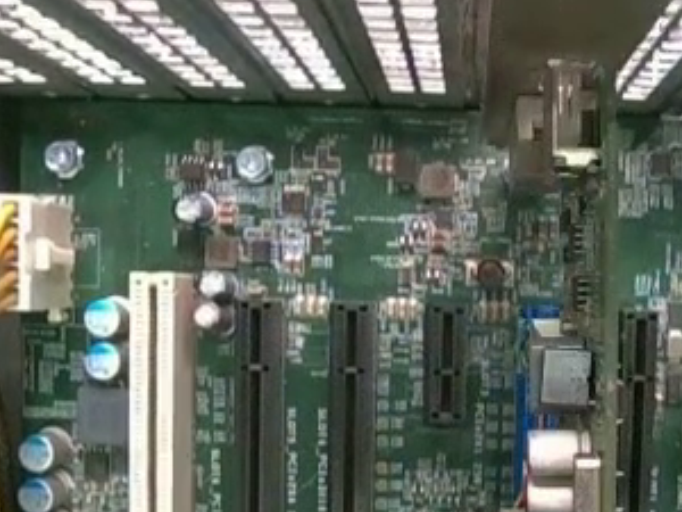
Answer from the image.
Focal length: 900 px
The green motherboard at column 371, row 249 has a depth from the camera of 20 cm.
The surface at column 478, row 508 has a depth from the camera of 19 cm.
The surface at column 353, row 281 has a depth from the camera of 20 cm.
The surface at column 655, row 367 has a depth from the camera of 19 cm.
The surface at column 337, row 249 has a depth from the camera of 20 cm.
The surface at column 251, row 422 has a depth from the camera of 20 cm.
